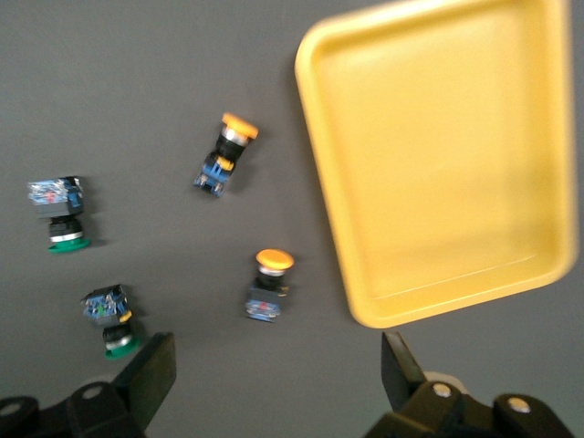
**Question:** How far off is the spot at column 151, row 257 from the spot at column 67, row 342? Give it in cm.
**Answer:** My estimate is 15.6 cm.

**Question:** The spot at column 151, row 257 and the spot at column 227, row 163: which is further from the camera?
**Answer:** It's the spot at column 151, row 257.

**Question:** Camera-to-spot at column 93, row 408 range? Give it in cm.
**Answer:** The camera is 9.7 cm from the spot at column 93, row 408.

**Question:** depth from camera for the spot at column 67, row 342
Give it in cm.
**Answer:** It's 42.8 cm away.

